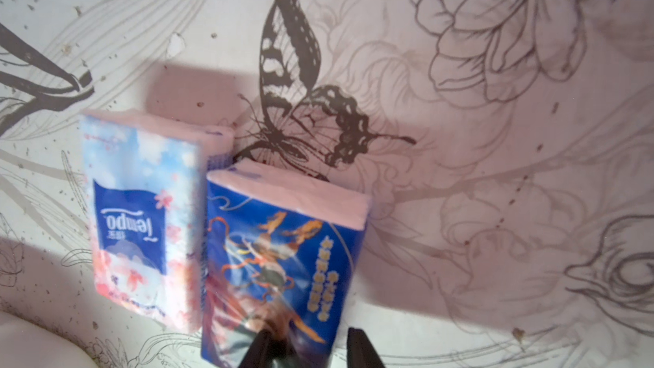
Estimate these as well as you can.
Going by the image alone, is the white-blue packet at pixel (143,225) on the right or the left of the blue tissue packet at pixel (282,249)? Left.
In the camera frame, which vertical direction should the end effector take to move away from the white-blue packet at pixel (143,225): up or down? Down.
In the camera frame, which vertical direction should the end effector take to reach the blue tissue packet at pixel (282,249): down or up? Up.
